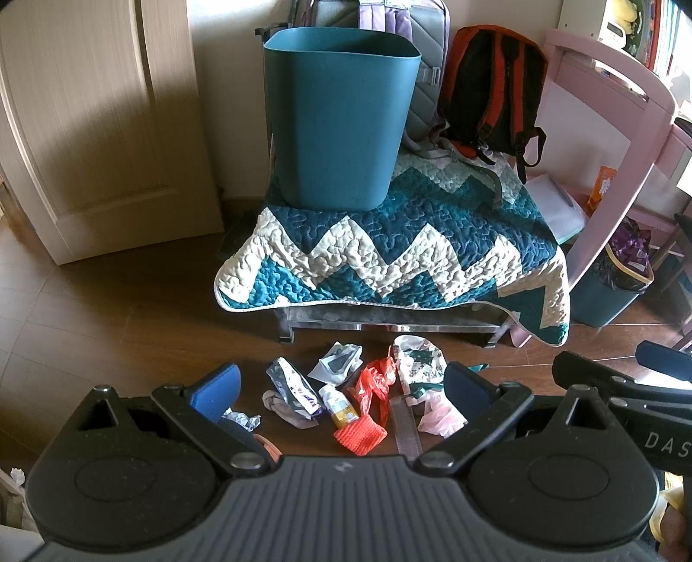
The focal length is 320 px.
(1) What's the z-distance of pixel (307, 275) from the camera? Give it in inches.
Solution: 24.0 inches
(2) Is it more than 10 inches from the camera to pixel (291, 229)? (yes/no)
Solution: yes
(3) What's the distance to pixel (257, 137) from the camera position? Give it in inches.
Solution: 35.4 inches
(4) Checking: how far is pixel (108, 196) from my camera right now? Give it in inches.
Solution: 32.7 inches
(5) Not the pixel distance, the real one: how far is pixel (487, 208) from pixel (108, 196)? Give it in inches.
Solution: 43.7 inches
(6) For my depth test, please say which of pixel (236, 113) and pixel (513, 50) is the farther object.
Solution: pixel (236, 113)
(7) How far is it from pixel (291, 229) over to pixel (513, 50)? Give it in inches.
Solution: 28.7 inches
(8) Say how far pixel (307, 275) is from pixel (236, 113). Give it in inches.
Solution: 23.7 inches
